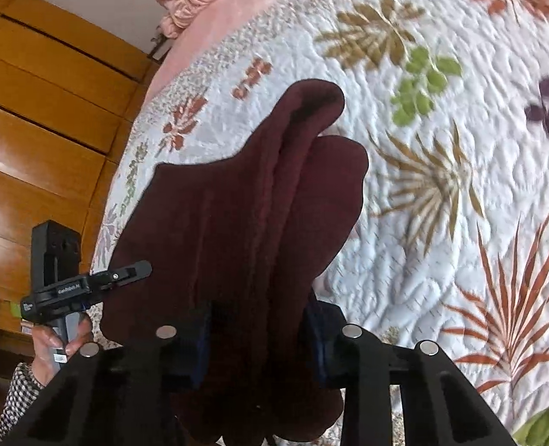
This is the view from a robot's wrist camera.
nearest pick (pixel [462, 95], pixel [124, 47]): Pixel [462, 95]
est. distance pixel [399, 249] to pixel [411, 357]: 10.8 cm
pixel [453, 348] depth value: 12.0 cm
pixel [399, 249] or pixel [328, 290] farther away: Pixel [328, 290]
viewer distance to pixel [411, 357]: 7.0 cm
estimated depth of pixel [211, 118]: 39.6 cm
